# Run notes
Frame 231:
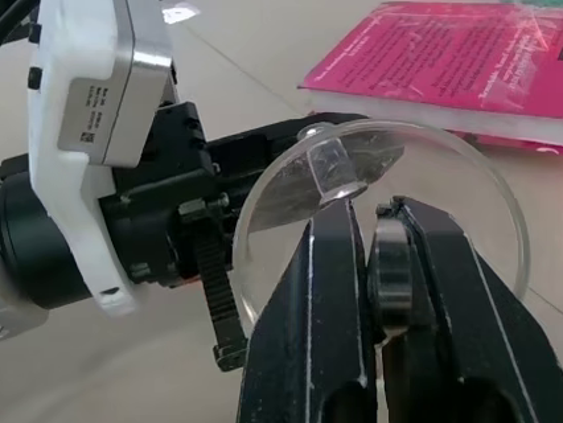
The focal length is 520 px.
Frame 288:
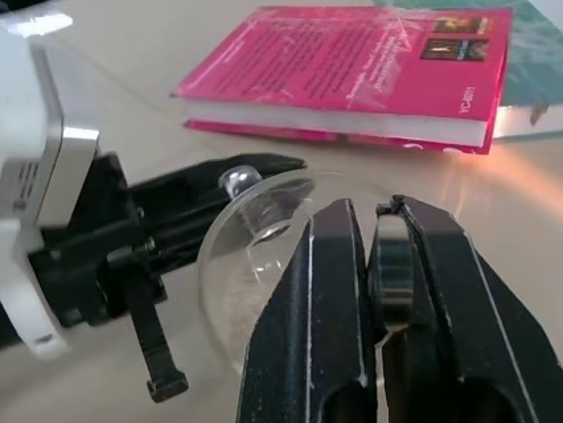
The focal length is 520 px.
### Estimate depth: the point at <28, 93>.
134 mm

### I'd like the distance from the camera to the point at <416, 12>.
424 mm

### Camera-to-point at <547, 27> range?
470 mm

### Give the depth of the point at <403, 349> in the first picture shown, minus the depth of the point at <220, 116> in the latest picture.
-335 mm

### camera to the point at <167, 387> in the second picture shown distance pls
180 mm

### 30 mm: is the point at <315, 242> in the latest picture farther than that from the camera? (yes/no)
yes

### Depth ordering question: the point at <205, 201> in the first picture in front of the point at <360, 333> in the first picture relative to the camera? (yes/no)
no

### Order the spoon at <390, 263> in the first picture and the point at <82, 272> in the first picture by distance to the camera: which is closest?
the spoon at <390, 263> in the first picture

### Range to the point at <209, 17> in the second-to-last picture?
591 mm

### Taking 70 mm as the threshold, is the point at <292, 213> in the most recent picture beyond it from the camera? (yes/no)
yes

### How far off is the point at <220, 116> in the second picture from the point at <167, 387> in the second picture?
255 mm

